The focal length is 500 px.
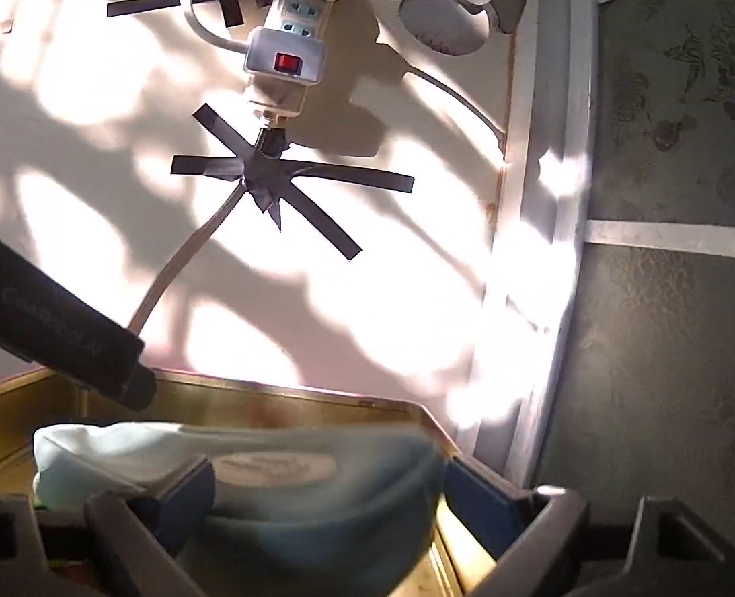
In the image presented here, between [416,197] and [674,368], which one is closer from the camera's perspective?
[674,368]

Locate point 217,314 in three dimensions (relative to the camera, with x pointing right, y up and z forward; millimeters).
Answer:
(-139, -14, 451)

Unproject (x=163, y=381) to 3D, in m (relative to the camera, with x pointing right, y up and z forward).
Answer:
(-0.168, -0.067, 0.385)

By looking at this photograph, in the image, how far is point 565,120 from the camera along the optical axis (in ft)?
1.60

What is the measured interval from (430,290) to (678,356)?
0.26m

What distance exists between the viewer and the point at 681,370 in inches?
13.10

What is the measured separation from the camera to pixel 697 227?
1.088 feet

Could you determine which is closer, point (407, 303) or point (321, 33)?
point (321, 33)

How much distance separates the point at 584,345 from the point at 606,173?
6.68 inches

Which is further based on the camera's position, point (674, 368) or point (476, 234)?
point (476, 234)

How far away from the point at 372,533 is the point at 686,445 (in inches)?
12.62

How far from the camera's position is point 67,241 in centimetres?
40.0

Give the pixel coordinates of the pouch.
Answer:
(325,493)

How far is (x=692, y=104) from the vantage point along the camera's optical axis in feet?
1.10

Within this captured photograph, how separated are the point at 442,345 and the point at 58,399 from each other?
380mm

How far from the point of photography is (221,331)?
0.45 meters

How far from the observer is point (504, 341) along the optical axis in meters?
0.51

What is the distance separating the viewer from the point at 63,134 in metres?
0.39
